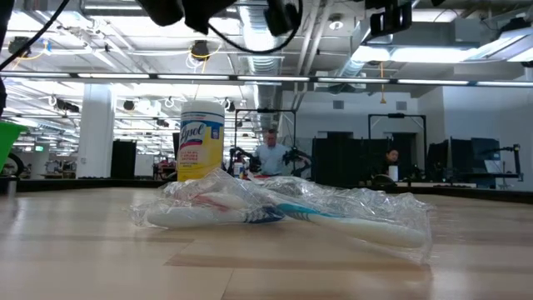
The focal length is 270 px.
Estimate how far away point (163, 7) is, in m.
0.370
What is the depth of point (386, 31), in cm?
37.9
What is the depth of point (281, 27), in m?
0.320
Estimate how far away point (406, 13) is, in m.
0.352
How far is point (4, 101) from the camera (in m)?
0.404
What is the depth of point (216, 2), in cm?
36.0
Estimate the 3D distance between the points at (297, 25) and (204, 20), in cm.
14.3
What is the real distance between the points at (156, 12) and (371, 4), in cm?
29.9
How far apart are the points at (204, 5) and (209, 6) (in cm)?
0.7
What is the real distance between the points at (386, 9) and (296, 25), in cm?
14.2
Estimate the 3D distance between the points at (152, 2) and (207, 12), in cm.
7.1
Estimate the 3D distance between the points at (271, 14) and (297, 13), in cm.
5.6
